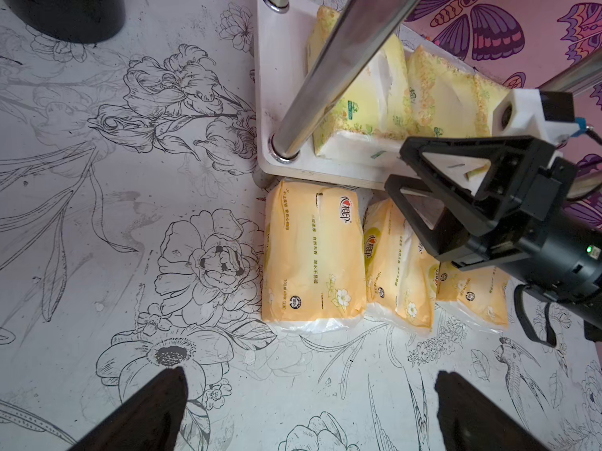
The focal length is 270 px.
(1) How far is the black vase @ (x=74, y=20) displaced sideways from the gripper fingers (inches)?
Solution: left 7.9 inches
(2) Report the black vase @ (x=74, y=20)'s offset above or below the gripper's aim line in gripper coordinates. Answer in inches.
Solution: up 5.4 inches
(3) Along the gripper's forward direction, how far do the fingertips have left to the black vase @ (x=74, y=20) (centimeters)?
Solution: 21.5 centimeters
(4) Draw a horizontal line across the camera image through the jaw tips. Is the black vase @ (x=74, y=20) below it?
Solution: no
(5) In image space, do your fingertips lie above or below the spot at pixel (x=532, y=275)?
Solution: below
